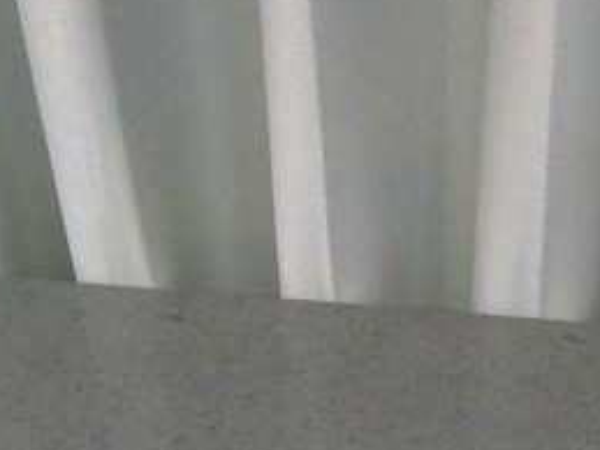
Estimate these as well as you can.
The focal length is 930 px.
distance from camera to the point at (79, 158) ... 0.68 m
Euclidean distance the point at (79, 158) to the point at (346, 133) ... 0.19 m
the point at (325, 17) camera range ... 0.60 m
